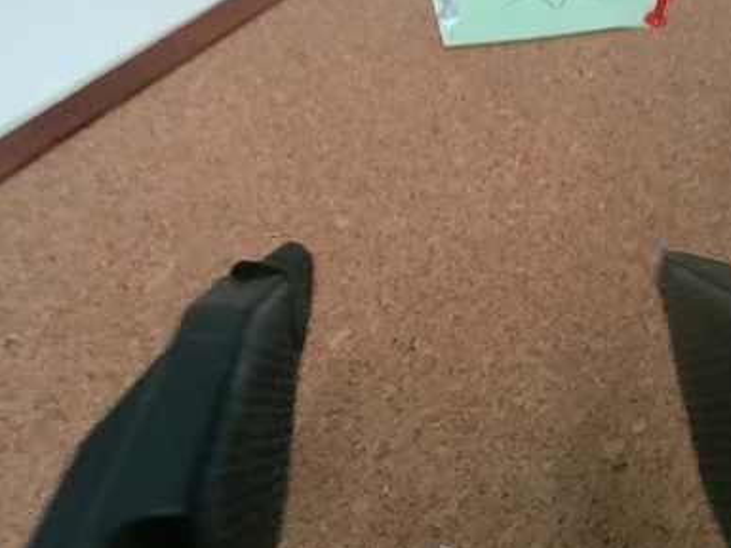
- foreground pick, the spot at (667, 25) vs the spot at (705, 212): The spot at (705, 212).
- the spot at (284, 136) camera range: 22.1 cm.
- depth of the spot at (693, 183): 18.4 cm.
